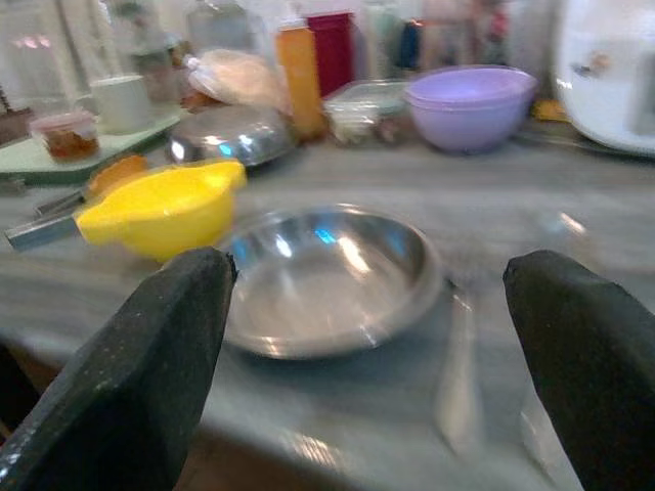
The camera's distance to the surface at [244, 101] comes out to 58.3cm.
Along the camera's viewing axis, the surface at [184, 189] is 33.8cm out.
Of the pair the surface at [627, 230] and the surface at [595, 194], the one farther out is the surface at [595, 194].
